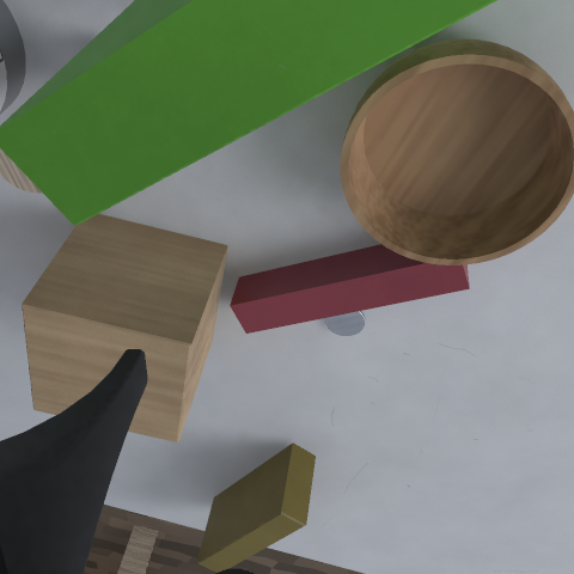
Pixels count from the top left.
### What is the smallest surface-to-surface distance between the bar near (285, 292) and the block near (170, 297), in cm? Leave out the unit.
0.7

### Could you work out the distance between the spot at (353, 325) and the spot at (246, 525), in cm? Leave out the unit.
13.7

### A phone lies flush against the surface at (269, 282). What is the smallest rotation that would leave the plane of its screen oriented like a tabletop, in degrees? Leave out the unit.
90

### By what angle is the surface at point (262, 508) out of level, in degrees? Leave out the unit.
90

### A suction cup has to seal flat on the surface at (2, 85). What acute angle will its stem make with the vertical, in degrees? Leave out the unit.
89

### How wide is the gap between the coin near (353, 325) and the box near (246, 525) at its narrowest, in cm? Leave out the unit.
9.2

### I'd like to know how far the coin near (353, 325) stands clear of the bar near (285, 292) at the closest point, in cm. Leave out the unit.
1.0

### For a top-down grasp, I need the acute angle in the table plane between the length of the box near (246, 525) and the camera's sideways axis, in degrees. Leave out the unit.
53

